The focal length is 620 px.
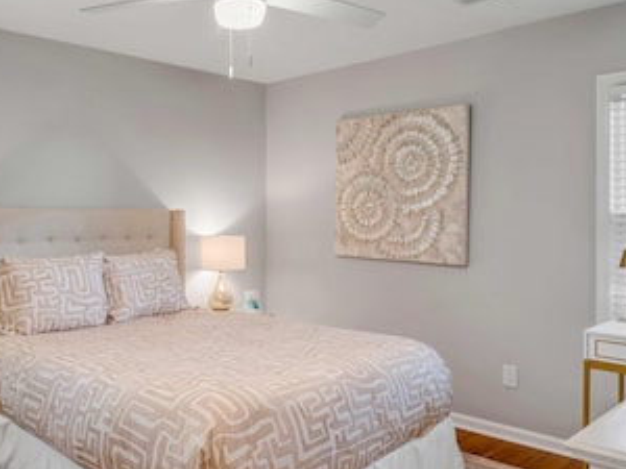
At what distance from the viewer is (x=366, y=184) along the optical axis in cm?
467

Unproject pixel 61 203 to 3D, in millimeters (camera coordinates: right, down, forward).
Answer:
(-1654, -205, 3867)

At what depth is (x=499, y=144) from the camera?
4.12 meters

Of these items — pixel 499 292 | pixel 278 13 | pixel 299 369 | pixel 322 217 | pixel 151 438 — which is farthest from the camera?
pixel 322 217

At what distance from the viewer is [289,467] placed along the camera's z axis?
6.94 ft

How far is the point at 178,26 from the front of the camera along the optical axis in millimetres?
3600

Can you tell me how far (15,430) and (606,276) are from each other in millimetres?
3179

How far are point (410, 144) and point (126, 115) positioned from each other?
6.53ft

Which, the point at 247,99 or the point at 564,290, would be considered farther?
the point at 247,99

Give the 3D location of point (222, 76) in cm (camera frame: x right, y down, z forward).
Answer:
(-75, -129, 497)

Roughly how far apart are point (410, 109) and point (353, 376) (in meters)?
2.44

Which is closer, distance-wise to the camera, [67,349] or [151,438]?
[151,438]

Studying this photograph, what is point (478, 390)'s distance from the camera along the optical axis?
4.25m

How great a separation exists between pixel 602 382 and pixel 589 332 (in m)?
0.61

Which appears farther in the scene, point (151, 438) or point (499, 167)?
point (499, 167)

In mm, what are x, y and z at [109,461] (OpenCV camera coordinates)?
(-737, 821, 2171)

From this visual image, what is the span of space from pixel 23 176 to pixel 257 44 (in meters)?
1.77

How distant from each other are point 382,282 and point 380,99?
132 centimetres

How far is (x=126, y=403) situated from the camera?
219cm

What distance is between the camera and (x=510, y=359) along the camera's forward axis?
13.5 feet

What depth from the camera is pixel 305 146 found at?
5108 mm

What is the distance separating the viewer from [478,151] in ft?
13.8

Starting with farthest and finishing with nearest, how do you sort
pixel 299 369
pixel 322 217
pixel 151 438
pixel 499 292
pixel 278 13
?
1. pixel 322 217
2. pixel 499 292
3. pixel 278 13
4. pixel 299 369
5. pixel 151 438
